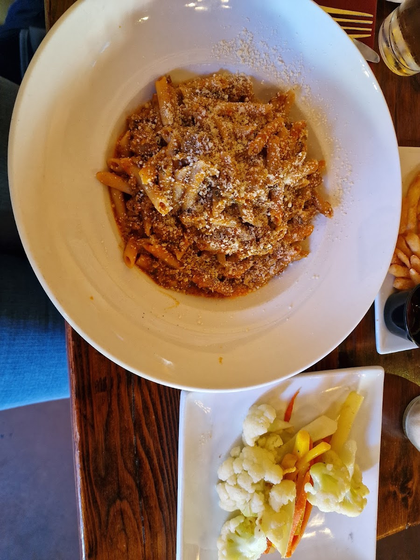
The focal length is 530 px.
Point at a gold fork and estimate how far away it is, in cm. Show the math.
Position in the image: (352, 20)
Edge pixels: (319, 6), (371, 30)
Apparent size = √((371 - 319)² + (30 - 6)²) = 57 px
True size ≈ 4.6 cm
Depth = focal length × true size / apparent size = 530 × 4.6 / 57 = 42.8 cm
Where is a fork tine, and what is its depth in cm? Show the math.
Position in the image: (345, 11)
Edge pixels: (319, 6), (373, 16)
Apparent size = √((373 - 319)² + (16 - 6)²) = 55 px
True size ≈ 4.4 cm
Depth = focal length × true size / apparent size = 530 × 4.4 / 55 = 42.4 cm
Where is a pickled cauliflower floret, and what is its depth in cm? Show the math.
Position in the image: (338, 483)
Edge pixels: (339, 513), (345, 442)
Apparent size = √((345 - 339)² + (513 - 442)²) = 71 px
True size ≈ 6.1 cm
Depth = focal length × true size / apparent size = 530 × 6.1 / 71 = 45.5 cm
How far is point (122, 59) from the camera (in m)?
0.37
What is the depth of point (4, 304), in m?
0.46
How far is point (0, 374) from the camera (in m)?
0.47
